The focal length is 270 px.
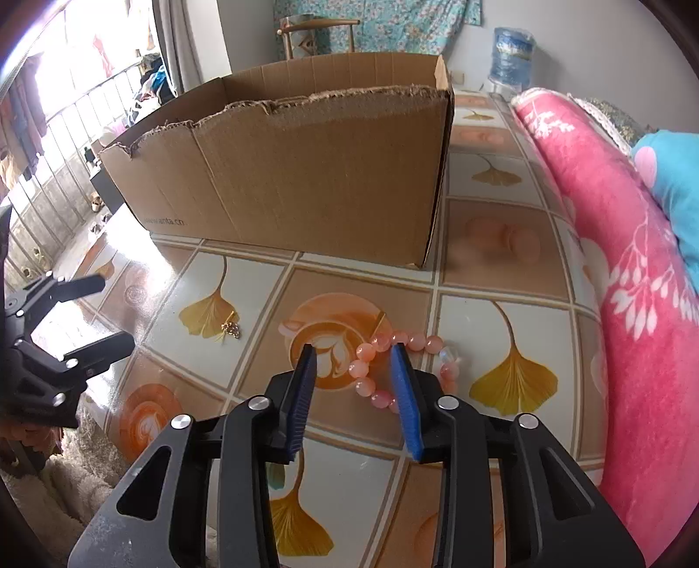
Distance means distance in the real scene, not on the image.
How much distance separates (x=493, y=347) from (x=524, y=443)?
81mm

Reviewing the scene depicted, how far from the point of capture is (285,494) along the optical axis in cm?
9.7

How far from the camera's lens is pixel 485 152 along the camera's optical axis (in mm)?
252

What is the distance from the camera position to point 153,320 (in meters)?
0.160

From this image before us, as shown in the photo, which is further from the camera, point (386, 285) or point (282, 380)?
point (386, 285)

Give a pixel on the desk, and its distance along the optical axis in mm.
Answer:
[501, 280], 155 mm

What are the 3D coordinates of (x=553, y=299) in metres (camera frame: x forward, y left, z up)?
(0.139, -0.126, -0.007)

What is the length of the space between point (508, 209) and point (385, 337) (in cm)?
15.4

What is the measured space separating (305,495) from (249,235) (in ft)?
0.559

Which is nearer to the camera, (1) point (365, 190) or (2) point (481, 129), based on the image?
(1) point (365, 190)

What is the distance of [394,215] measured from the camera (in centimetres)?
13.7

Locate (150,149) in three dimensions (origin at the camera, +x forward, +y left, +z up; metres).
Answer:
(0.125, 0.142, 0.095)

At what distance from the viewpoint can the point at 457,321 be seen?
0.144 meters

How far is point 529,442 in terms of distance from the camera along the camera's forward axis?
5.5 cm

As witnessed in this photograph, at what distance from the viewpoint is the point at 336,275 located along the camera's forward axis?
17.2 centimetres

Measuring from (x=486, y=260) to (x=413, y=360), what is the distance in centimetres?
8.7

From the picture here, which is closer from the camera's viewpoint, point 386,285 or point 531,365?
point 531,365

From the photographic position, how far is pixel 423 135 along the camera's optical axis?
0.313 feet
